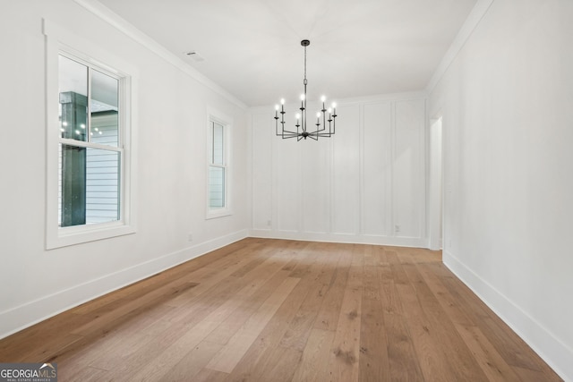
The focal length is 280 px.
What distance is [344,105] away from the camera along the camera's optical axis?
554 centimetres

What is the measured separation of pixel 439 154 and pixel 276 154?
123 inches

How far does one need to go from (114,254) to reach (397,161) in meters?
4.72

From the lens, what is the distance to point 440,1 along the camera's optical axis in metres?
2.64

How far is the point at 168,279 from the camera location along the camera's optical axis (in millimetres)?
3252

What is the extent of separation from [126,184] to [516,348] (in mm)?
3724

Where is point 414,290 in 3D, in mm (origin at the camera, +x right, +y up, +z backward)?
(1360, -1059, -2953)

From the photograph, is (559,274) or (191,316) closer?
(559,274)

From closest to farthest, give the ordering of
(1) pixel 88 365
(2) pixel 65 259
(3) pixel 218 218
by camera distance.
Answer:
(1) pixel 88 365 < (2) pixel 65 259 < (3) pixel 218 218

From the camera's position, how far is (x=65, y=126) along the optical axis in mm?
2533

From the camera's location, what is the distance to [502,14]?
7.58ft

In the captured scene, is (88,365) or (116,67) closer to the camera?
(88,365)

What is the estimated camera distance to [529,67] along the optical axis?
1949 mm

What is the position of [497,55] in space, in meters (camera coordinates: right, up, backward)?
(1.84, 1.18, -2.42)

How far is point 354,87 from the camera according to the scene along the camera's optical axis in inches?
193

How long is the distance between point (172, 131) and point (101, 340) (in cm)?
264

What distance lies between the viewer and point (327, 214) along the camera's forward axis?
566 centimetres

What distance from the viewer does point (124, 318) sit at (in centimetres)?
228

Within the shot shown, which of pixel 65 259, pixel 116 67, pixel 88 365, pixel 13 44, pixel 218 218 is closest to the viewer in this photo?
pixel 88 365

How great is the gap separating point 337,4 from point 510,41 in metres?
1.51

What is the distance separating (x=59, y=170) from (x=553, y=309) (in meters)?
3.82

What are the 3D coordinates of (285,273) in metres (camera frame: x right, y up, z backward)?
(-0.02, -1.05, -3.53)

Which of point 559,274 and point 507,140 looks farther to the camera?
point 507,140
